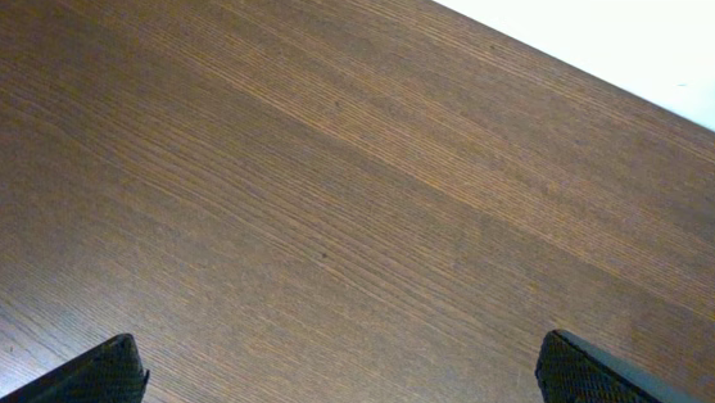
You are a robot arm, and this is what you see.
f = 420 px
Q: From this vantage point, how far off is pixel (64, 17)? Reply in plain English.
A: Somewhere near 0.364 metres.
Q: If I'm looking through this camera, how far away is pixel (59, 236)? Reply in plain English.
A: 0.342 metres.
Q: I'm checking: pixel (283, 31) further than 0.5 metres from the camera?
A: No.
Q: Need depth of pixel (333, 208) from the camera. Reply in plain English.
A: Its depth is about 0.349 metres.
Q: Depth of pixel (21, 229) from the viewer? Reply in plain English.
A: 0.342 metres, roughly.
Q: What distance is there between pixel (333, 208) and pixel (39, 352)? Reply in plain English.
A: I'd say 0.270 metres.
